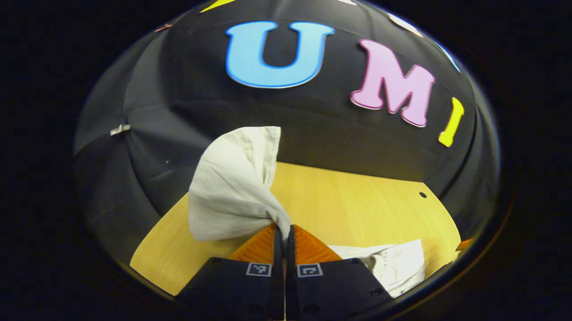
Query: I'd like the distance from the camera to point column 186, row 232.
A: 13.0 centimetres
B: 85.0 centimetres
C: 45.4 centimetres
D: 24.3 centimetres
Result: D
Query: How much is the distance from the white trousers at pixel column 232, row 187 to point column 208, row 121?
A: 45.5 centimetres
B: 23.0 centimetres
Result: A
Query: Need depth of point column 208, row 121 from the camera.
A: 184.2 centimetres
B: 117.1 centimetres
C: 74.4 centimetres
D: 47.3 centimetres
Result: D
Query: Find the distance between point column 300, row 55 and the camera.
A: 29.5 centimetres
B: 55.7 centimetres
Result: A
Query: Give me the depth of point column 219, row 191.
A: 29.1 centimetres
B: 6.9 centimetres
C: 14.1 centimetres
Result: C
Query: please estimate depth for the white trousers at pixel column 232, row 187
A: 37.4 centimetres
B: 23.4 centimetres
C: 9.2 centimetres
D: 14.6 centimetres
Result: D
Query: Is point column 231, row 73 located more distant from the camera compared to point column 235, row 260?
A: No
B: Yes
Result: B
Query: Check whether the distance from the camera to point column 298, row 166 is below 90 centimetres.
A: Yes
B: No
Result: A
